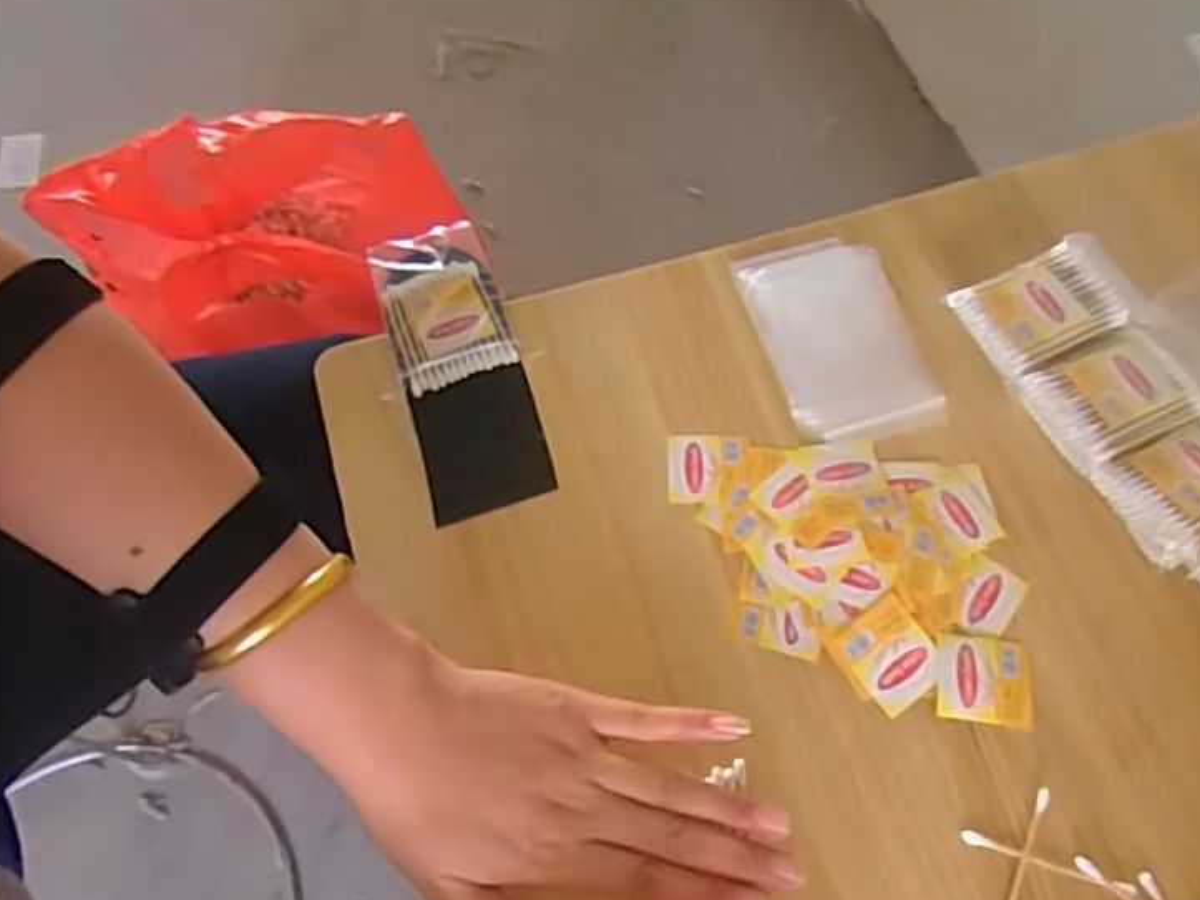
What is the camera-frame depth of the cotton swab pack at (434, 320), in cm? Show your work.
Edge pixels: (417, 237), (465, 379)
Real size across the view ≈ 8.4 cm
Apparent size = √((465 − 417)² + (379 − 237)²) = 150 px
Focal length ≈ 980 px
Distance from the camera = focal length × real size ÷ apparent size = 980 × 8.4 ÷ 150 = 54.9 cm
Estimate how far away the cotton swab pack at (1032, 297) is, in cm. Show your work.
Edge pixels: (975, 341), (1120, 270)
Real size across the view ≈ 8.7 cm
Apparent size = √((1120 − 975)² + (341 − 270)²) = 161 px
Distance from the camera = focal length × real size ÷ apparent size = 980 × 8.7 ÷ 161 = 53.0 cm
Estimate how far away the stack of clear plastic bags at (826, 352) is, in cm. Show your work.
Edge pixels: (800, 245), (880, 435)
Real size across the view ≈ 11.3 cm
Apparent size = √((880 − 800)² + (435 − 245)²) = 206 px
Distance from the camera = focal length × real size ÷ apparent size = 980 × 11.3 ÷ 206 = 53.8 cm
